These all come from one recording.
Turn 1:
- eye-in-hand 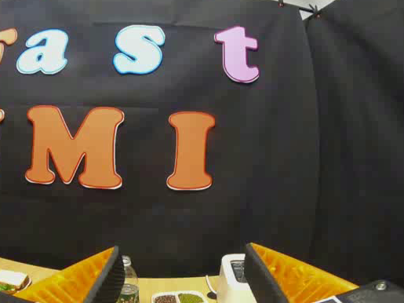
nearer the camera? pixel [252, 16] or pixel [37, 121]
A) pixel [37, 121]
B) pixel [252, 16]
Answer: A)
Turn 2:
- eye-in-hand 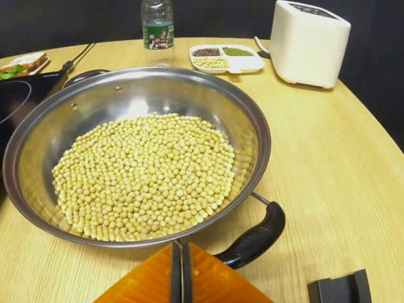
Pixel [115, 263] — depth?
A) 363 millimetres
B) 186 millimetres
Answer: B)
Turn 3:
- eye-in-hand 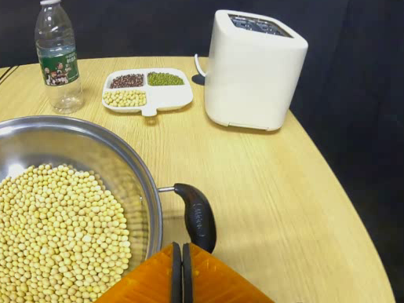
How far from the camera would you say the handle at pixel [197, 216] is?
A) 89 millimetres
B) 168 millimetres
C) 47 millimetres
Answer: B)
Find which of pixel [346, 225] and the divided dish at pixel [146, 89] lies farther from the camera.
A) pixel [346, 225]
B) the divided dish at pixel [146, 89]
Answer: B)
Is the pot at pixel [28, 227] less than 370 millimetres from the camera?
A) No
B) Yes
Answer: B)
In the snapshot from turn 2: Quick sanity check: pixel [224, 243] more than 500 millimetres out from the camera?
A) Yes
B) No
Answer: B)
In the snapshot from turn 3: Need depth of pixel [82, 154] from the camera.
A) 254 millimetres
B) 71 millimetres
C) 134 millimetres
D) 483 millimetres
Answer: A)
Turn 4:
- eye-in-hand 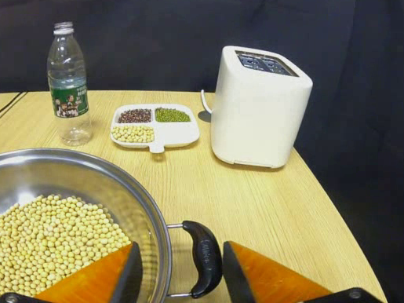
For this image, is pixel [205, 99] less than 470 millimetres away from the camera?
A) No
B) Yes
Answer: A)
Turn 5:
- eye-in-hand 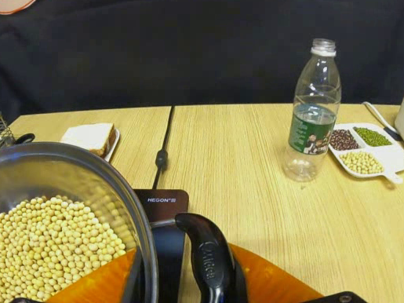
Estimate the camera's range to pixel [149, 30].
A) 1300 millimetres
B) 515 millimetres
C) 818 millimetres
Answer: B)
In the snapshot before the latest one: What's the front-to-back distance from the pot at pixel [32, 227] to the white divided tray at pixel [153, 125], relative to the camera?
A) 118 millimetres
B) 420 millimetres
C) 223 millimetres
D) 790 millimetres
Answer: C)
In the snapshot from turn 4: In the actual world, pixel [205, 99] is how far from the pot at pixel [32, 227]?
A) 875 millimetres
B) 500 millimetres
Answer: B)
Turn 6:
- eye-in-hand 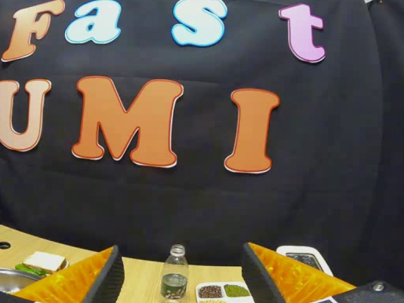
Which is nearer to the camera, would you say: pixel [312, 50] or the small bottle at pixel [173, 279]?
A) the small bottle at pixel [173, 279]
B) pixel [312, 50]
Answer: A)
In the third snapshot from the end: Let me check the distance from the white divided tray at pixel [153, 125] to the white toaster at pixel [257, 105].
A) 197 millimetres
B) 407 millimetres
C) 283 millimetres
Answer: A)
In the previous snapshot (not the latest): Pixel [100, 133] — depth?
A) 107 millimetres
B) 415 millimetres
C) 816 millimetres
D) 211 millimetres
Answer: B)
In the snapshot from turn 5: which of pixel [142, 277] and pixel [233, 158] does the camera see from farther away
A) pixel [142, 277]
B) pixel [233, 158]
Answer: B)
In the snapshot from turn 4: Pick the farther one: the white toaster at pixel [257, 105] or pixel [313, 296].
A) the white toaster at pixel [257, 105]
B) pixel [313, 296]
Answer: A)
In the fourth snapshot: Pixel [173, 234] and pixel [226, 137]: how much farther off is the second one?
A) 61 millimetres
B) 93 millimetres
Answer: B)
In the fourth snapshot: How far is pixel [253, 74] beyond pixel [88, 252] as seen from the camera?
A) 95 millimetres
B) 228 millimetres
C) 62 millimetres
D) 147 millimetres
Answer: A)
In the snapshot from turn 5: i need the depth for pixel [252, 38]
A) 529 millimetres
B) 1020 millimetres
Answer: A)
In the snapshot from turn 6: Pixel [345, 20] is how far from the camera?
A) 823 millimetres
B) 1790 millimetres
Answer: A)
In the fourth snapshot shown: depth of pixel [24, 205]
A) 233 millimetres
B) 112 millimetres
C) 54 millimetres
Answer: A)
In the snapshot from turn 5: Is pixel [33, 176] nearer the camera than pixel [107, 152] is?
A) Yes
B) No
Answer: A)
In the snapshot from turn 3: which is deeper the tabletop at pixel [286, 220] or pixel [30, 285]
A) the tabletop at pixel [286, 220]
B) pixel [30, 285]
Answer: A)
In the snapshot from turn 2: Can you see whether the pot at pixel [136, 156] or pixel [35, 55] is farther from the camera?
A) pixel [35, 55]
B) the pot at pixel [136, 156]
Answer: A)
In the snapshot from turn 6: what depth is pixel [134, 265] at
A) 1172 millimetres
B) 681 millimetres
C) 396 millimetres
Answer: B)
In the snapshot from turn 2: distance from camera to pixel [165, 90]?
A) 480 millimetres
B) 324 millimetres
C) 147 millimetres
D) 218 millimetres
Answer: B)
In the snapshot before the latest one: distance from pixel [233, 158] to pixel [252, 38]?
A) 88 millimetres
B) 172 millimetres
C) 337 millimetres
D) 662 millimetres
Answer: C)
